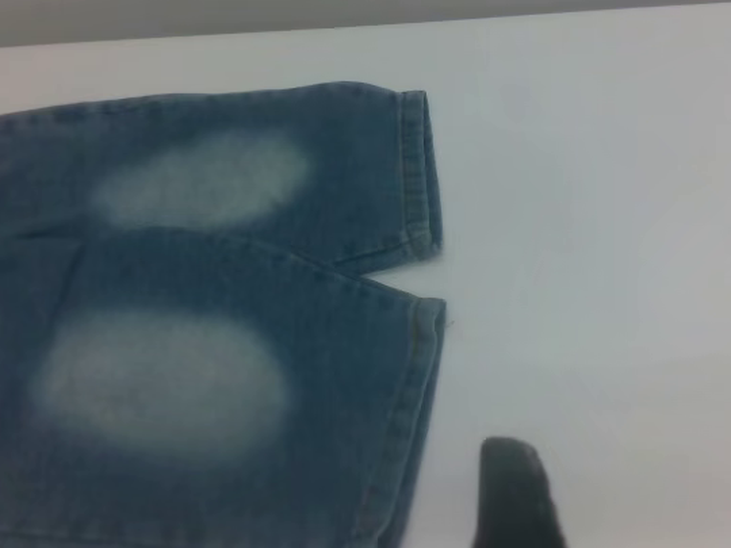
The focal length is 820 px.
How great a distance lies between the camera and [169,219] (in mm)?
593

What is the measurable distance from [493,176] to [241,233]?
18.4 cm

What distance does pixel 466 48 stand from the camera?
27.17 inches

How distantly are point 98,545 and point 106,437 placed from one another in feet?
0.211

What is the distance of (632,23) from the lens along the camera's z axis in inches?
26.90

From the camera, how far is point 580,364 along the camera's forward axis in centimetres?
48.4

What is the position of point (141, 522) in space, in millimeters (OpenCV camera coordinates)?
(-121, 134, 448)

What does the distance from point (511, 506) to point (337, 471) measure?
0.362 meters

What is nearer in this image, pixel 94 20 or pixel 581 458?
pixel 581 458

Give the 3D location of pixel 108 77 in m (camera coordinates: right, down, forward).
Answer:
(-0.225, -0.172, 0.728)

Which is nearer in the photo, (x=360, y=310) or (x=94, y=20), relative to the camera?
(x=360, y=310)

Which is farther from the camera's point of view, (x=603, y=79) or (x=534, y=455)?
(x=603, y=79)

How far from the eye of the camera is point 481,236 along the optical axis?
558 millimetres

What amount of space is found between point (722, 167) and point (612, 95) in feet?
0.343

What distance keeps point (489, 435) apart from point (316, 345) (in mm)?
119

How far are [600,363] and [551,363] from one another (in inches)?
1.09

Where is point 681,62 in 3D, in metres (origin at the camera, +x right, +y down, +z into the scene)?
(0.246, -0.165, 0.644)

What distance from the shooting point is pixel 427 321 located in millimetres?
509

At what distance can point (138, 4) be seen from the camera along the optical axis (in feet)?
2.610

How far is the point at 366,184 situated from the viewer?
1.952ft

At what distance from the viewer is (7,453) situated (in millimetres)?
485
